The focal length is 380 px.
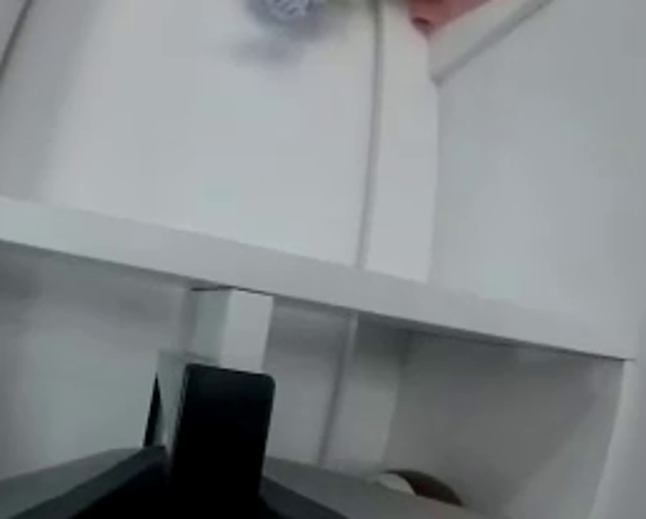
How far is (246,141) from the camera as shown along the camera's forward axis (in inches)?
15.13

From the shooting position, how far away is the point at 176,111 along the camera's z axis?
1.173 ft

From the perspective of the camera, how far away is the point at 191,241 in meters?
0.12

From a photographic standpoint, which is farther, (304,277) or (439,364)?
(439,364)

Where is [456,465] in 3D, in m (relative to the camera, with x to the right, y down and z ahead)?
(0.122, 0.172, 0.314)

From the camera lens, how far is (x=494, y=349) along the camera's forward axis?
0.32 m

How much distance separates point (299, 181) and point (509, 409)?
0.933 ft

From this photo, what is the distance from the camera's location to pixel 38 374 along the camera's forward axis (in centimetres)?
27.6

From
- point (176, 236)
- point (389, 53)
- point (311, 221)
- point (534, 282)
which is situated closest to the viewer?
point (176, 236)

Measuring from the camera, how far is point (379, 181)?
0.42 m

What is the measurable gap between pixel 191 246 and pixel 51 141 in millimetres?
313

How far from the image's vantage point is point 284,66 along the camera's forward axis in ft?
1.35

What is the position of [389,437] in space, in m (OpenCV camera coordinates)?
(0.077, 0.186, 0.395)

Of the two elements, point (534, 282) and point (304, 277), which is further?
point (534, 282)

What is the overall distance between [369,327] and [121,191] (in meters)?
0.29

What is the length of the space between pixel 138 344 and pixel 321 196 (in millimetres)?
243

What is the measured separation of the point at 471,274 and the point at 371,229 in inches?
4.30

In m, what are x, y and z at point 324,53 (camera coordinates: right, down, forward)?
(0.012, -0.244, 0.432)

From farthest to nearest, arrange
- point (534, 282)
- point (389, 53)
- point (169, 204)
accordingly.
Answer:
1. point (389, 53)
2. point (169, 204)
3. point (534, 282)

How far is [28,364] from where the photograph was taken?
0.27m

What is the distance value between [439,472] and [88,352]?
33.9 centimetres

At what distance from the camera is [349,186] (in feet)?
1.39

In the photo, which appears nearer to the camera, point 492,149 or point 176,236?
point 176,236
